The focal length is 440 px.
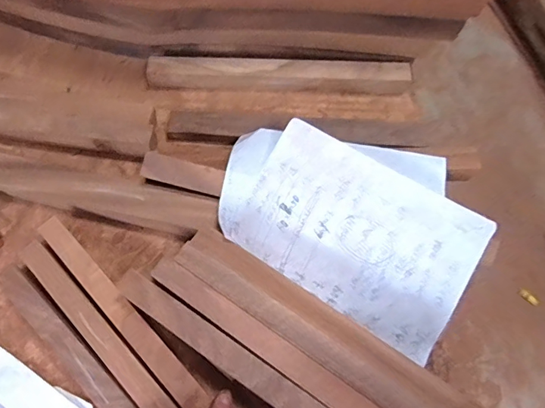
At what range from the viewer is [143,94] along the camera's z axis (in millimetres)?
704

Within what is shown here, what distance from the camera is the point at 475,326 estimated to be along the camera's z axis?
1.333 metres

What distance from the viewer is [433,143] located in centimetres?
163.0

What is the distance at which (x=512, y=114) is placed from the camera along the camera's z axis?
5.427ft

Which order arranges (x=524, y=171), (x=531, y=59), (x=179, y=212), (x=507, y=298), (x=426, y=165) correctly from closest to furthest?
(x=179, y=212)
(x=426, y=165)
(x=507, y=298)
(x=524, y=171)
(x=531, y=59)

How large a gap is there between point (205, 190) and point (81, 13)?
0.366m

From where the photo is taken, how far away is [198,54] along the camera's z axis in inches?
29.12

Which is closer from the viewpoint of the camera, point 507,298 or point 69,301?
point 69,301

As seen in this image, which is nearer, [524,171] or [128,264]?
[128,264]

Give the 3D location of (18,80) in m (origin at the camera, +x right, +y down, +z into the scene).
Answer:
(-0.444, -0.216, 0.703)

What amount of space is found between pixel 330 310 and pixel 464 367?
953mm

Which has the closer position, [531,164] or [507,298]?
[507,298]

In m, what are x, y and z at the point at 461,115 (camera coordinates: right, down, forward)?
(0.642, -0.315, 1.658)

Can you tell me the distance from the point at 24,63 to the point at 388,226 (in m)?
0.656

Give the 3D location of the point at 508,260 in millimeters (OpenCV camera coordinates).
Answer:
(681, 165, 1445)

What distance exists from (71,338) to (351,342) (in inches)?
13.05

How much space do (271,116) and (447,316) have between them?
370 millimetres

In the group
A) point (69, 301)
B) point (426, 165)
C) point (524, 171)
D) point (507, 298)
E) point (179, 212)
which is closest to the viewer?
point (69, 301)

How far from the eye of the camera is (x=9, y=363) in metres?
0.533

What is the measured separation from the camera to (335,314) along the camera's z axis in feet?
1.712

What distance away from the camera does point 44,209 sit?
2.022 ft

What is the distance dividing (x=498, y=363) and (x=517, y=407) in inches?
4.24

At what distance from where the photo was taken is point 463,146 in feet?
5.355
